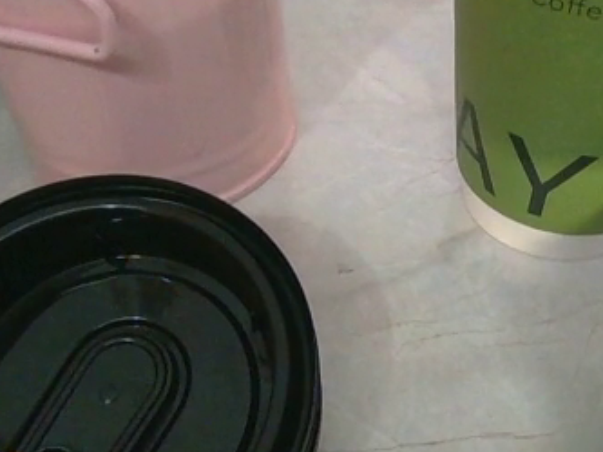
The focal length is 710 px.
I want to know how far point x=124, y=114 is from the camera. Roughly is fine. 198mm
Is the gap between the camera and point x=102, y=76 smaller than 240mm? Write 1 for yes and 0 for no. 1
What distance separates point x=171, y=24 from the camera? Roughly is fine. 182mm
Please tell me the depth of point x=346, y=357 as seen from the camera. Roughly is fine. 192mm
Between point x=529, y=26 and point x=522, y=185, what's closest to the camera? point x=529, y=26
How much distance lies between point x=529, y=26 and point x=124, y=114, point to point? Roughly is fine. 109mm
